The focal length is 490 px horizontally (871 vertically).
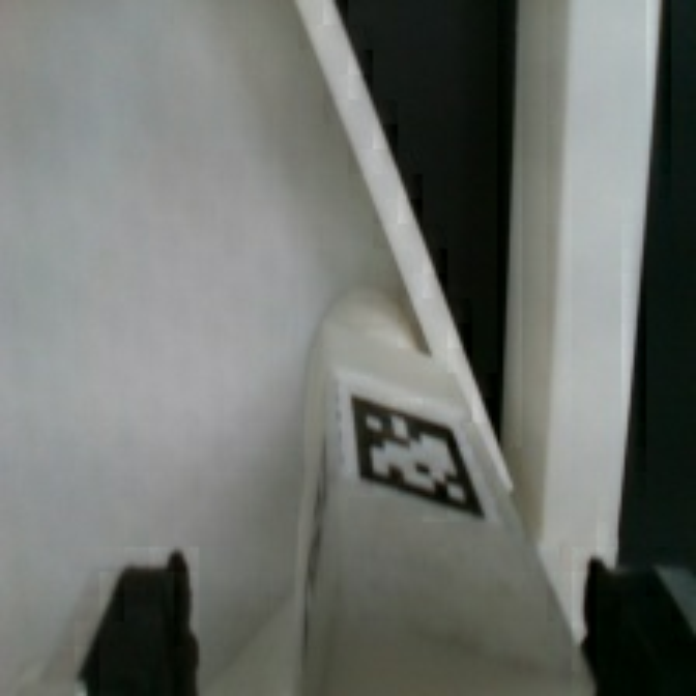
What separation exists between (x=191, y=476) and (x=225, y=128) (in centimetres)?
5.8

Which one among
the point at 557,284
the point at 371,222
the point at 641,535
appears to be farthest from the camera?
the point at 641,535

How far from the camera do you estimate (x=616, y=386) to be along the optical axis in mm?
121

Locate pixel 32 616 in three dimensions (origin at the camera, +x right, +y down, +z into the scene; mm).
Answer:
(-96, 46, 146)

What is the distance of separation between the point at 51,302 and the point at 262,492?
65 millimetres

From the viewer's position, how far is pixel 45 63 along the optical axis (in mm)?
126

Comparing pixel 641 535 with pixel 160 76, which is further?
pixel 641 535

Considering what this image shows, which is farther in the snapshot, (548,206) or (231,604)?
(231,604)

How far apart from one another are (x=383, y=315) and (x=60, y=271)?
0.290 ft

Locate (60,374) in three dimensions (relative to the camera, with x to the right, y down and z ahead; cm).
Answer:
(-8.3, 0.5, 13.9)

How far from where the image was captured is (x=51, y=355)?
13.8cm

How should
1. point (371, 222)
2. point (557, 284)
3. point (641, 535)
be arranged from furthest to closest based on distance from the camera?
point (641, 535)
point (371, 222)
point (557, 284)

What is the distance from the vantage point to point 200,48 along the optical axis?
127 millimetres

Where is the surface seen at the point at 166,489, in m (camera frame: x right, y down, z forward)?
(-0.055, 0.024, 0.144)

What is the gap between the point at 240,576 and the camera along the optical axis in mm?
145

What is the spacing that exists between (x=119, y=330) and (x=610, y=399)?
0.130m

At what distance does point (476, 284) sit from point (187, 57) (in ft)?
0.286

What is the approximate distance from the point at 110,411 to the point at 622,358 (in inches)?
5.42

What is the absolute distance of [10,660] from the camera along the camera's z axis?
152mm

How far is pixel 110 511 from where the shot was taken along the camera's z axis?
0.140 m

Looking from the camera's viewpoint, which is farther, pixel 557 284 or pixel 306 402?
pixel 306 402

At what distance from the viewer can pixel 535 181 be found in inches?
4.87

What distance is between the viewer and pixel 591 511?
12.7 centimetres
